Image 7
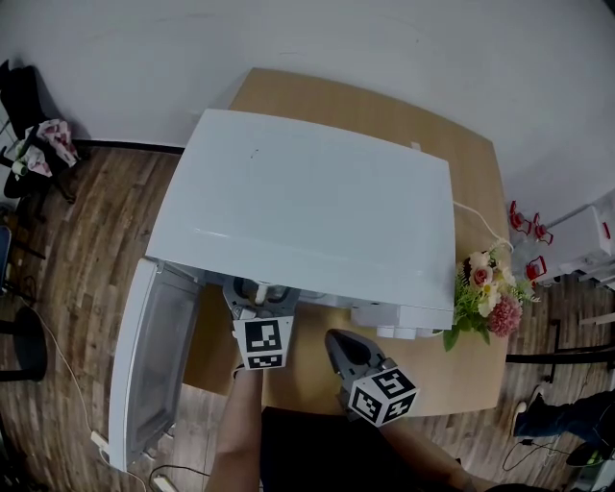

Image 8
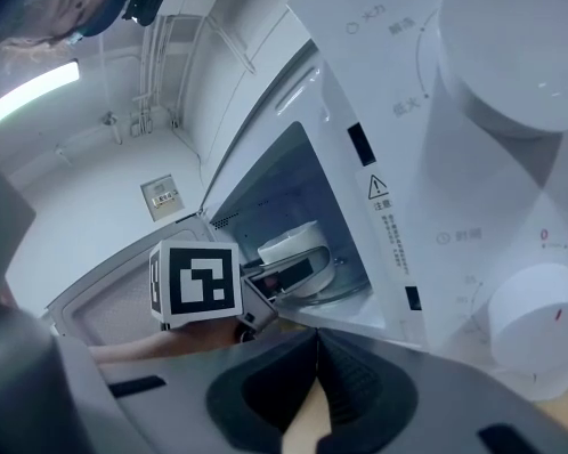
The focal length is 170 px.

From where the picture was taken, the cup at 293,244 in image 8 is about 222 millimetres away.
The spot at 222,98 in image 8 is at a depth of 1602 millimetres.
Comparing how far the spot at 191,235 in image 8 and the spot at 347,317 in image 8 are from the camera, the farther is the spot at 191,235 in image 8.
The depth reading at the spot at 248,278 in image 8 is 160 millimetres.
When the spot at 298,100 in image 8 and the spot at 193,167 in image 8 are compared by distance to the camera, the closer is the spot at 298,100 in image 8.
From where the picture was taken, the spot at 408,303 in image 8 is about 95 millimetres away.
